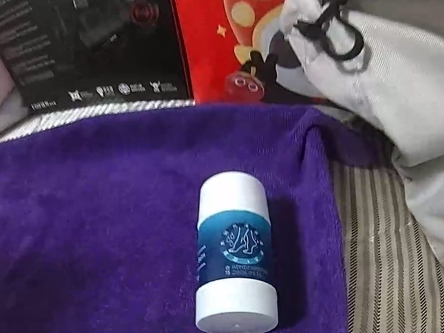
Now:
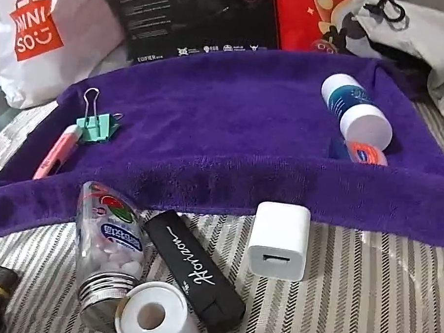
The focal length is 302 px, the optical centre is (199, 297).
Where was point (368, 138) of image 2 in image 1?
[235, 328]
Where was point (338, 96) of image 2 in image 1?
[203, 241]
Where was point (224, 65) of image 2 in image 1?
[100, 139]
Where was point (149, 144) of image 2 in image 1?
out of view
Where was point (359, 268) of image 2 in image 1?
out of view
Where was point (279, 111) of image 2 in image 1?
[141, 235]
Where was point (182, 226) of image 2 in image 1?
out of view
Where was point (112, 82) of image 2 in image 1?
out of view
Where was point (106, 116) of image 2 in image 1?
out of view
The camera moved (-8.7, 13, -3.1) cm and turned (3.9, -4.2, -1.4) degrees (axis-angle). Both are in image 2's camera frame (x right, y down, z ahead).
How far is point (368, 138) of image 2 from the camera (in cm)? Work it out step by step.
Match in image 1: (235, 328)
Lens distortion: too large to triangulate
Depth: about 15.9 cm
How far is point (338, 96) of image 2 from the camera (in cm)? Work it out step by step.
Match in image 1: (203, 241)
Lens distortion: too large to triangulate
Depth: about 16.7 cm
